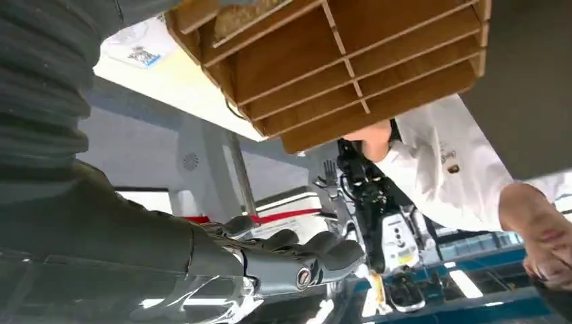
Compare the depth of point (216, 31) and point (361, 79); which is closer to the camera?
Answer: point (216, 31)
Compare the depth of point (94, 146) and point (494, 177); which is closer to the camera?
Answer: point (494, 177)
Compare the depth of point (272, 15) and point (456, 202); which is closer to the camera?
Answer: point (272, 15)
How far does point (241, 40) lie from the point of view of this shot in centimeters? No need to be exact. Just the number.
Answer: 21
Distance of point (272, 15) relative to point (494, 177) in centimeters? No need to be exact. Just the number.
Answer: 82
